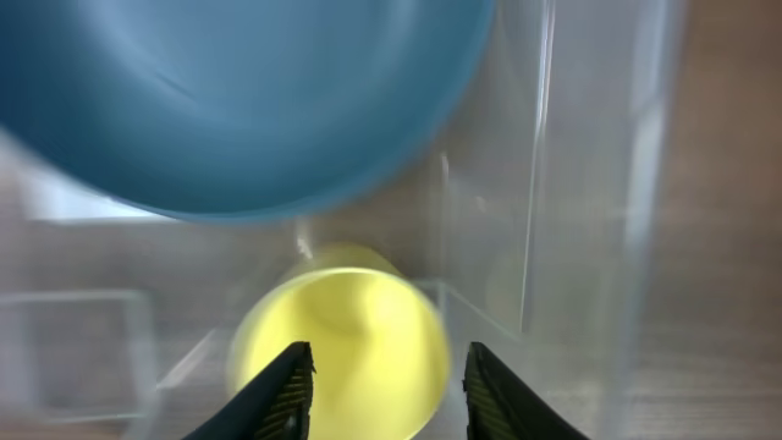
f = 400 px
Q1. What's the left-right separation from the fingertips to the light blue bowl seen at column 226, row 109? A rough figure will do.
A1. Left by 8 centimeters

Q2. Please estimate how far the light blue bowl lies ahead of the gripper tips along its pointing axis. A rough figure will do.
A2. 12 centimeters

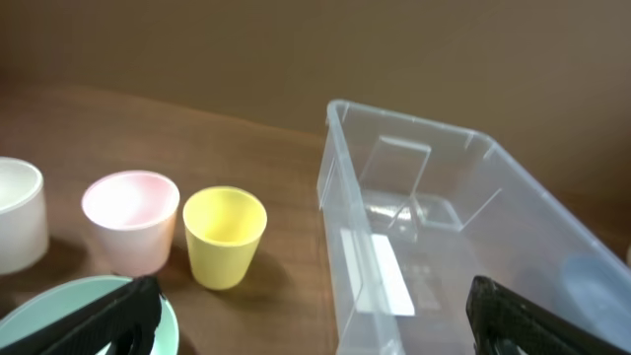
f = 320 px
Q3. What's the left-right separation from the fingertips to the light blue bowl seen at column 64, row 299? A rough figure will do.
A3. Left by 19 centimeters

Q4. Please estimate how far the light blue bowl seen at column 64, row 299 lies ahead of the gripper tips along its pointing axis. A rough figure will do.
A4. 11 centimeters

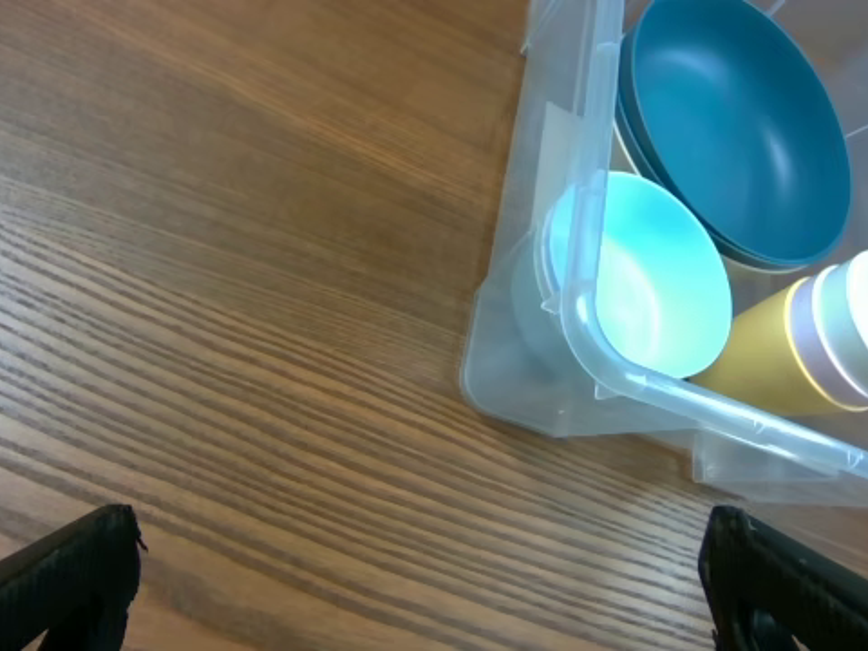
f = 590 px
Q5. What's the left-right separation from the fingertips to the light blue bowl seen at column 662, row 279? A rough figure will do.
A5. Right by 15 centimeters

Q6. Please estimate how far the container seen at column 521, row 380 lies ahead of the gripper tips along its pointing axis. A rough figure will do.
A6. 16 centimeters

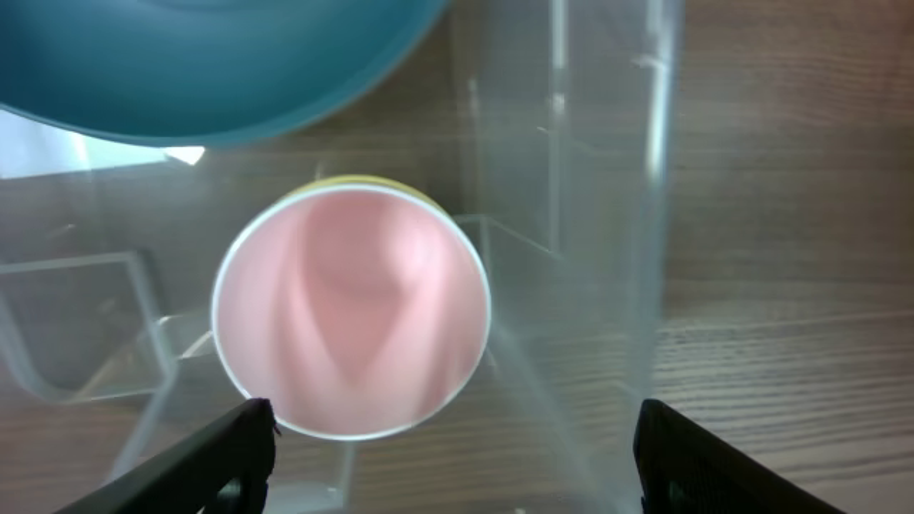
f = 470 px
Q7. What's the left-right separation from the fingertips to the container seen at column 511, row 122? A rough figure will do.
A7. Right by 3 centimeters

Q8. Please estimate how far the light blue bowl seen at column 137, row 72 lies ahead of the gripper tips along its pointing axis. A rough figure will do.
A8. 11 centimeters

